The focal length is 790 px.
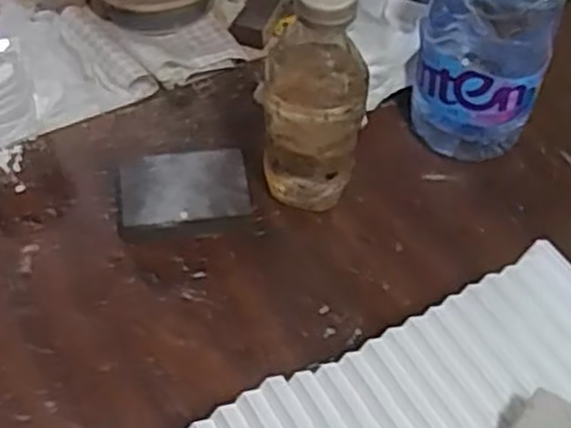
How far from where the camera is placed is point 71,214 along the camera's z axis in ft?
2.124

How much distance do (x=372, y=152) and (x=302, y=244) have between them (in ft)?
0.346

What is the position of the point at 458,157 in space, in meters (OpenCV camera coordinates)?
(0.152, -0.050, 0.690)

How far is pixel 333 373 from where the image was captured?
439 millimetres

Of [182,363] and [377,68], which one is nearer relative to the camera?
[182,363]

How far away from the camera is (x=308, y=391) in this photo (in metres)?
0.432

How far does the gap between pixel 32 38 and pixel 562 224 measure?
539mm

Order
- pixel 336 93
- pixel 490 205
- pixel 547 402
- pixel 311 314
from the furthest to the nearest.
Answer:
pixel 490 205 → pixel 311 314 → pixel 336 93 → pixel 547 402

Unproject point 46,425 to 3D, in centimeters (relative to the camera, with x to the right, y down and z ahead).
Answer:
(-16.0, 14.2, 53.9)

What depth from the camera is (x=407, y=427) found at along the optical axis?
0.421 m

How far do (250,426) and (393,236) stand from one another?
263 mm

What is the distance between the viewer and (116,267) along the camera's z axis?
61.7 cm

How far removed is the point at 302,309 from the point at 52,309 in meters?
0.186

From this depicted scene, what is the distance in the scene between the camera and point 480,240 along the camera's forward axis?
643mm

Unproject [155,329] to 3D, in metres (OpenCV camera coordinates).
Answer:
(-0.095, 0.085, 0.585)

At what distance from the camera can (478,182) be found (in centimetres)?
68.0

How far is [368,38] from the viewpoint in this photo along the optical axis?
61.8 cm

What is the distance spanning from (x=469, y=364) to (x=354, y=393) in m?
0.068

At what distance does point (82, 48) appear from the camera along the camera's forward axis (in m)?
0.752

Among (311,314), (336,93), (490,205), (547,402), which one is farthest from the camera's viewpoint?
(490,205)

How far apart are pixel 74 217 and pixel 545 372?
0.385 m

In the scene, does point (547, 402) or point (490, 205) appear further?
point (490, 205)
